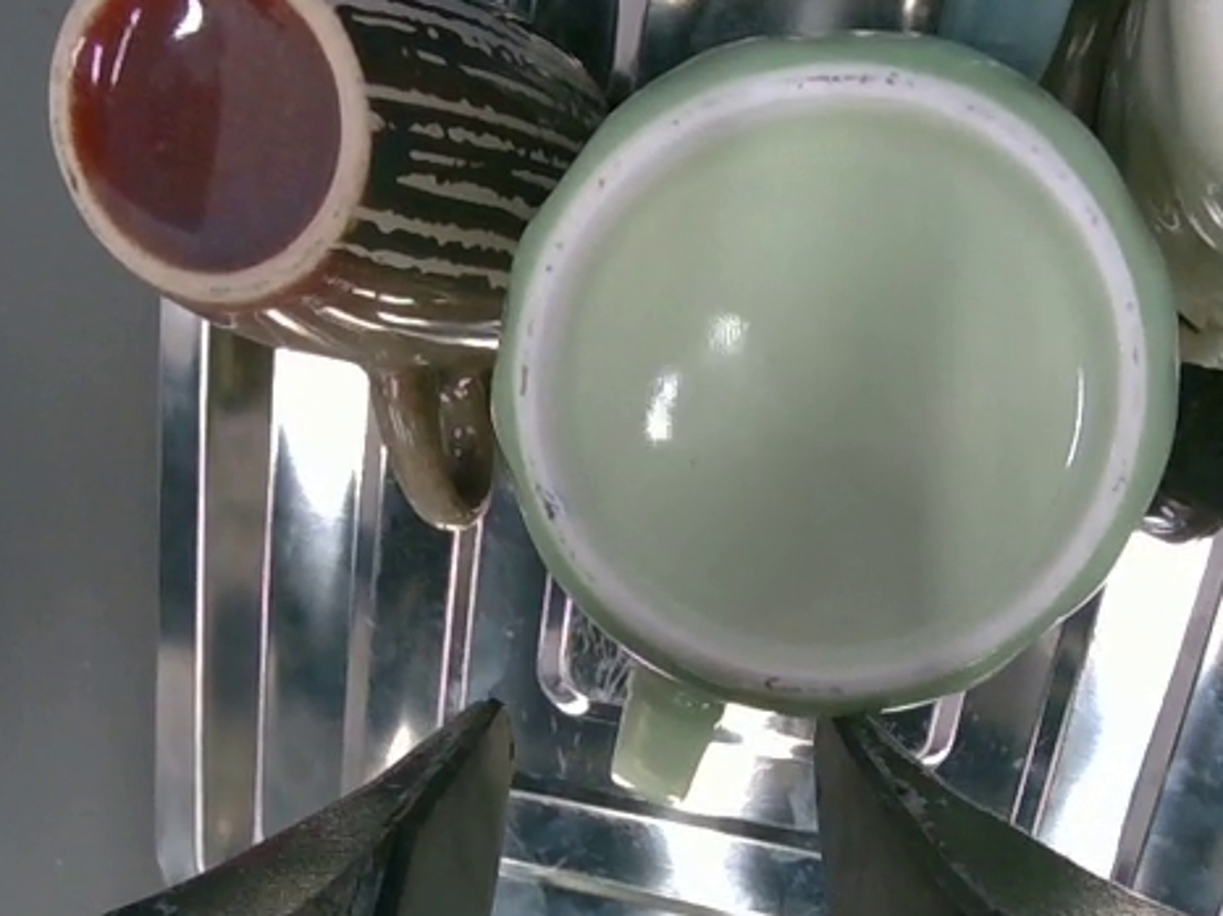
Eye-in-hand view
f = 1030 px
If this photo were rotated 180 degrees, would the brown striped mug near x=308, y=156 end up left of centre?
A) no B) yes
A) no
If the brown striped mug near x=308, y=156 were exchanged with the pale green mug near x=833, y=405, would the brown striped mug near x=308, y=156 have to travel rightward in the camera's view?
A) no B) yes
B) yes
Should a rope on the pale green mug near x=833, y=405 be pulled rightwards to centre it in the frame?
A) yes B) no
B) no
